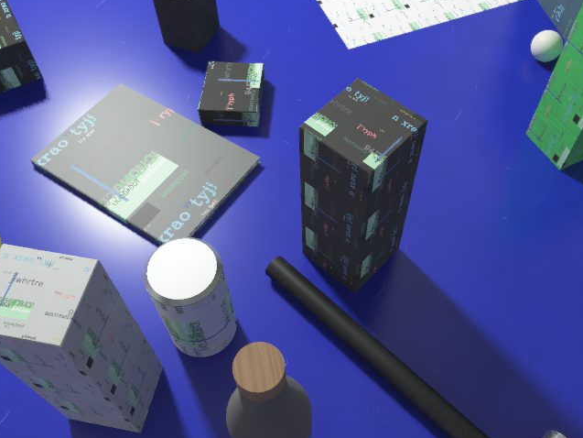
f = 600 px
**Depth estimate for the point at (84, 193), please. Measure in centimeters. Just the number.**
69.3

**Depth estimate for the book seen at (146, 165), please. Measure in centimeters. Just the number.**
71.2

**Depth estimate for the can seen at (191, 295), please. Measure in centimeters. Just the number.**
49.0

**Depth estimate for the ball seen at (546, 46), please. Measure in centimeters. Just the number.**
77.6

**Depth estimate for the point at (213, 268), please. Measure in centimeters. Just the number.**
50.3

**Depth estimate for the point at (264, 284), please. Measure in centimeters. Just the number.**
63.1

